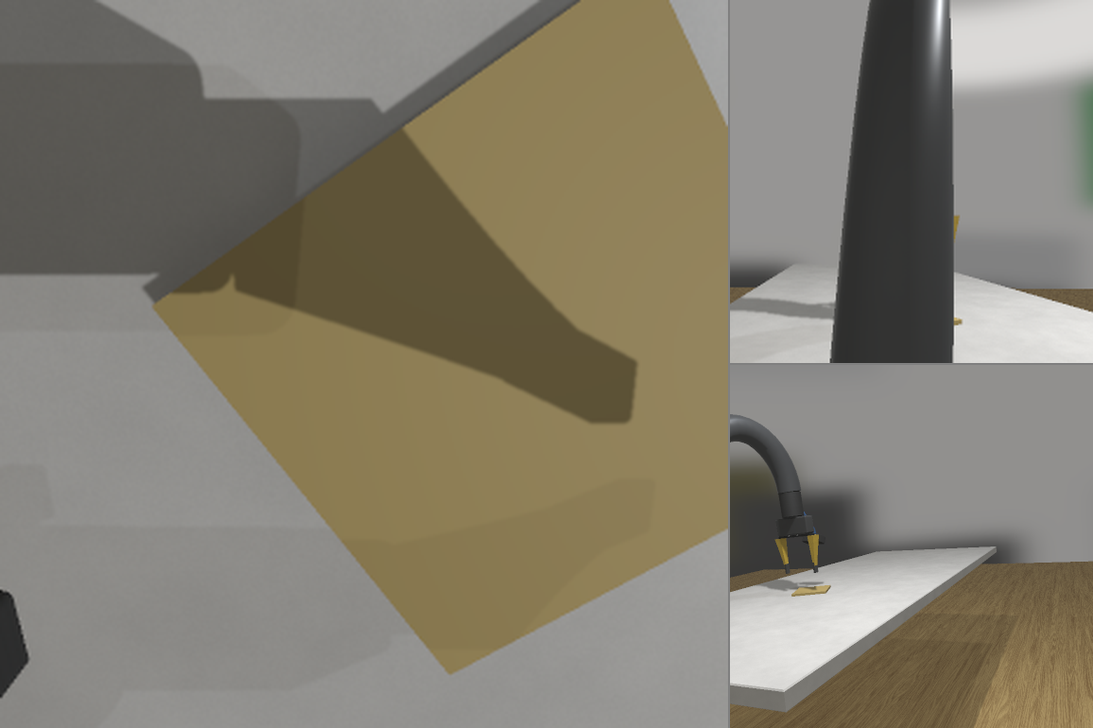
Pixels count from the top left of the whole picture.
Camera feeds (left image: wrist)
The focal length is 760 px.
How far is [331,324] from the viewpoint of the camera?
0.445 feet

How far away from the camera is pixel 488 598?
0.492 ft

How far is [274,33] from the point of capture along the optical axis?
12.9cm

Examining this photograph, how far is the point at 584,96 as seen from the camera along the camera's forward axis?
0.122 metres

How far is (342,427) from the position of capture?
14.1 cm

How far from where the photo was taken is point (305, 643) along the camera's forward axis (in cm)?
16.4

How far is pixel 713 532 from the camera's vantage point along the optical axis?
142mm

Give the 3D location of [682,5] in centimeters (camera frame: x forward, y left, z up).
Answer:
(12.3, -5.1, 5.6)

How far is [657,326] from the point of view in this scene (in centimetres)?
13.1

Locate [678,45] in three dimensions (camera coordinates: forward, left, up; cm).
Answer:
(11.9, -4.8, 4.8)

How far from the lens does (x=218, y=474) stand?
0.153 meters
